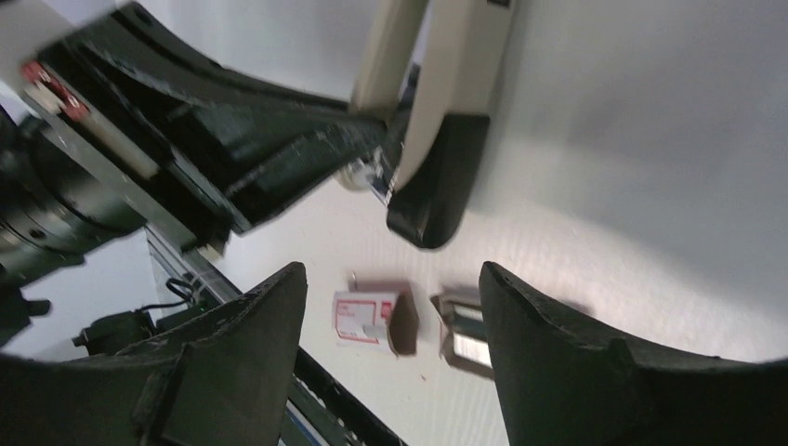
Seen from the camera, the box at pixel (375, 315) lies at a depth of 24.7 cm.
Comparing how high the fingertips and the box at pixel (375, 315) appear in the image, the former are higher.
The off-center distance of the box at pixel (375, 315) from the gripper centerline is 1.1 cm to the left.
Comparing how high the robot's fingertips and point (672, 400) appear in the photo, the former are higher.
